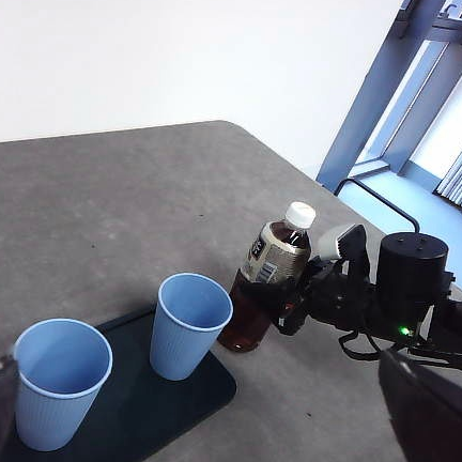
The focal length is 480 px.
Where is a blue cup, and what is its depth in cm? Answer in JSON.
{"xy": [62, 355], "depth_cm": 46.2}
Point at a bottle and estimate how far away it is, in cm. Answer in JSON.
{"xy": [279, 253], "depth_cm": 53.7}
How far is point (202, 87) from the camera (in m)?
1.114
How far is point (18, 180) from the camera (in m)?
0.780
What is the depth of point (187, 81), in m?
1.070
